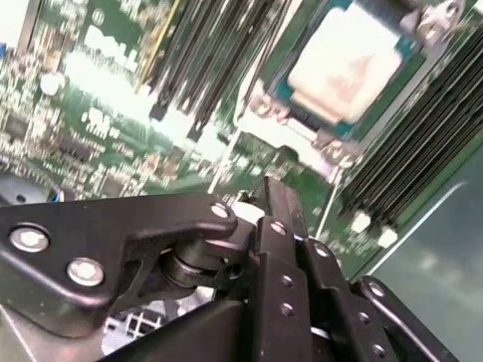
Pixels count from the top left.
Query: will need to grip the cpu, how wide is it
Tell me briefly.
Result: The cpu is roughly 4.3 cm across.
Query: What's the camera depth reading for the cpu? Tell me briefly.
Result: From the viewpoint of this photo, the cpu is 18.6 cm away.
